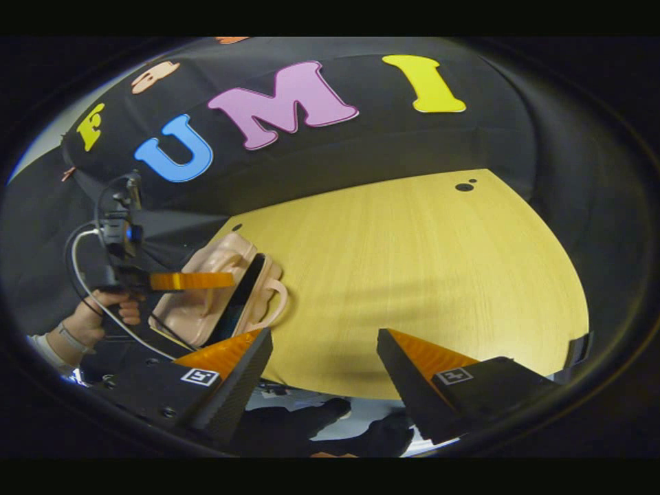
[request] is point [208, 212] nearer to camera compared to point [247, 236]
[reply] No.
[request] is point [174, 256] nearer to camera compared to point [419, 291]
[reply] No.
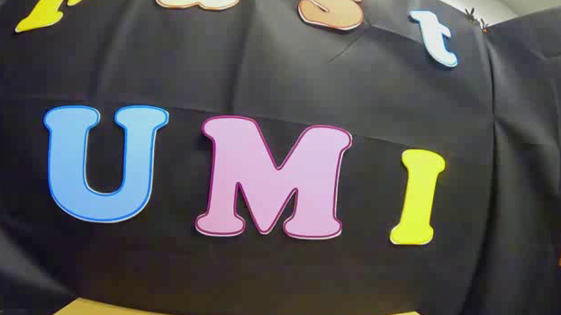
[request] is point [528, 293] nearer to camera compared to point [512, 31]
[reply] Yes.
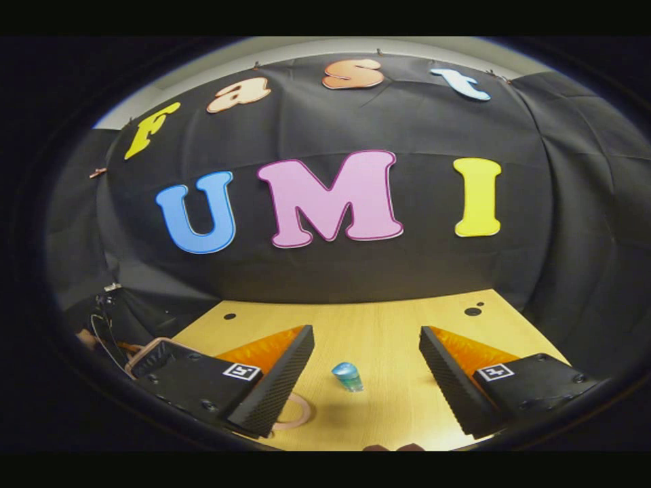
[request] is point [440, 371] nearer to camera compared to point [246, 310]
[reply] Yes.
